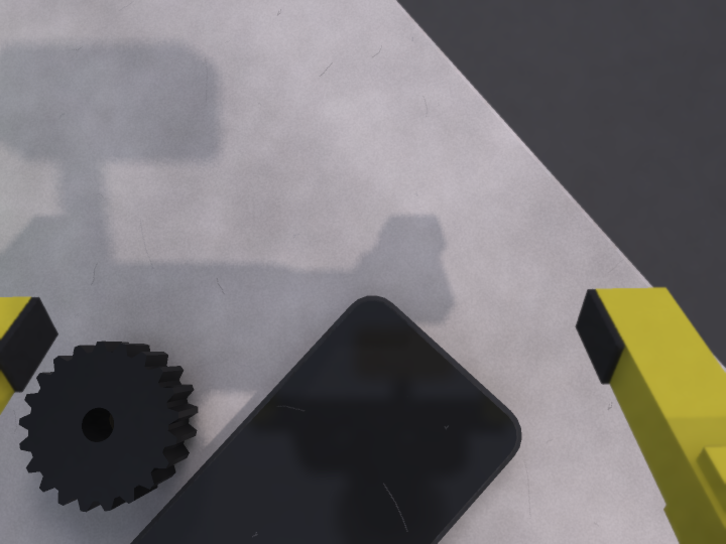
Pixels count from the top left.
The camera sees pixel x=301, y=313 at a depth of 19 centimetres.
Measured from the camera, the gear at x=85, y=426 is 17 centimetres away.
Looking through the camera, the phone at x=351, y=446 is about 17 centimetres away.
